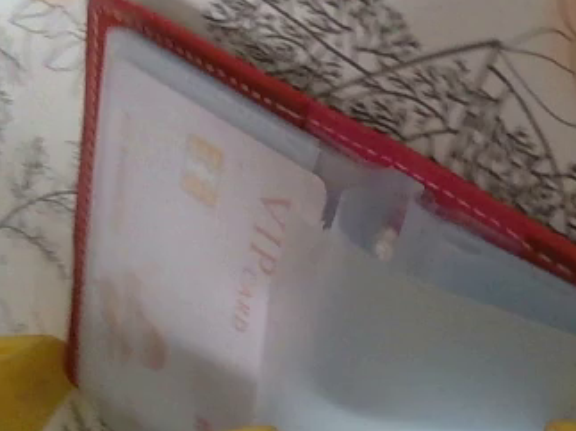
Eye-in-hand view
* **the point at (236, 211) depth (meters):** 0.128
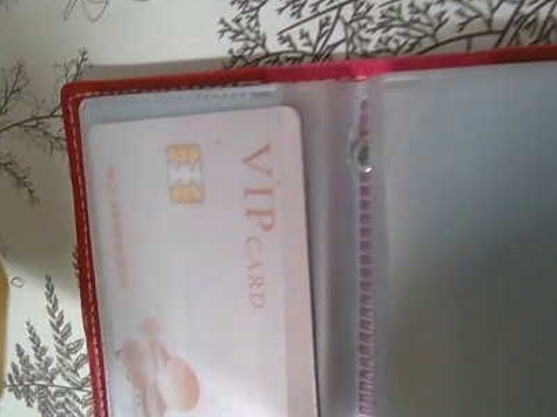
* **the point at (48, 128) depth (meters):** 0.149
